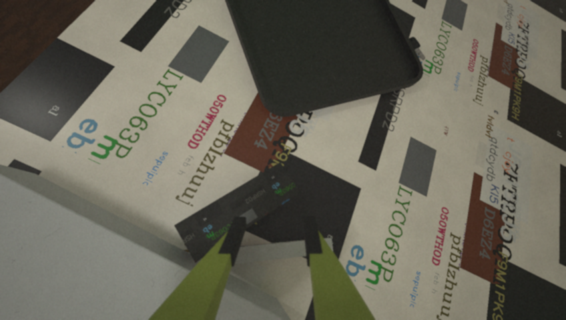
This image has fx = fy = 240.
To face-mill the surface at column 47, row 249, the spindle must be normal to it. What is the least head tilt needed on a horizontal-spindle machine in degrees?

90°

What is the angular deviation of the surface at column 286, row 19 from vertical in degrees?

90°

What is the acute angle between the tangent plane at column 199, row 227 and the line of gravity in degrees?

90°

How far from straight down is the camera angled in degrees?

20°

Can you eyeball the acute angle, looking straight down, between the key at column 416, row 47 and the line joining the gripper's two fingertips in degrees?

60°

